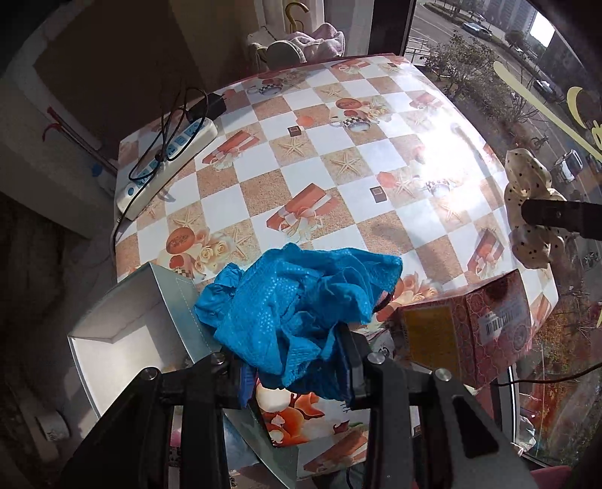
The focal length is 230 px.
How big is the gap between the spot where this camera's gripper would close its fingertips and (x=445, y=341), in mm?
140

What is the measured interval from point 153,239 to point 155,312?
0.386 feet

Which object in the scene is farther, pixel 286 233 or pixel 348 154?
pixel 348 154

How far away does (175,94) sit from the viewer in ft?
2.062

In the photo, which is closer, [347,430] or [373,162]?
[347,430]

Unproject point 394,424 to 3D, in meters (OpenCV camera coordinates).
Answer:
(0.027, 0.046, 0.046)

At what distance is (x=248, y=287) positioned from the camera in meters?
0.088

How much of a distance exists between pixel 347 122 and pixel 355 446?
0.507 meters

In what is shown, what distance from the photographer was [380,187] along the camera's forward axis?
31.8 centimetres

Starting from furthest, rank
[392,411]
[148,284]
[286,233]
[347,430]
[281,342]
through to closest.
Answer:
[286,233] > [148,284] > [347,430] > [281,342] > [392,411]

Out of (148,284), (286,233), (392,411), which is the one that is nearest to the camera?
(392,411)

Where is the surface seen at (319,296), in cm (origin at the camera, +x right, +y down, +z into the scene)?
(1.0, 1.6, 9.1)

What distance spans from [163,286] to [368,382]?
21.2cm

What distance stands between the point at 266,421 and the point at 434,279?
27.4 centimetres

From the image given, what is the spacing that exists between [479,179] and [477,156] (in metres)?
0.063

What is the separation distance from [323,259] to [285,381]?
0.054 metres

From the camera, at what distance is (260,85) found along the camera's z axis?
39.9 centimetres

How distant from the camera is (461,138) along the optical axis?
0.337m

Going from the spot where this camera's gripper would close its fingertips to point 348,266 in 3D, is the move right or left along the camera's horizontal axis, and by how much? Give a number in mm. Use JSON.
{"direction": "right", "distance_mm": 24}

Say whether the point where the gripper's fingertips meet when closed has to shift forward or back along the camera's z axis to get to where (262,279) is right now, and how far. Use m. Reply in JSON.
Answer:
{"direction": "back", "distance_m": 0.040}

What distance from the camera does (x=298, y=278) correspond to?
0.315ft

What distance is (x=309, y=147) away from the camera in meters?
0.345

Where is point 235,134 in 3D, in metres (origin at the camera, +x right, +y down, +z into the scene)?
(-0.107, -0.219, 0.365)

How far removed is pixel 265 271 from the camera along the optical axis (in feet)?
0.303

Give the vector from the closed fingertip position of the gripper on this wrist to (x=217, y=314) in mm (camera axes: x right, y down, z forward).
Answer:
(-94, 35, 132)

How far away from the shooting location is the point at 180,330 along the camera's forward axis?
0.623ft

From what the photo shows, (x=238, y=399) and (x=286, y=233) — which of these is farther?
(x=286, y=233)
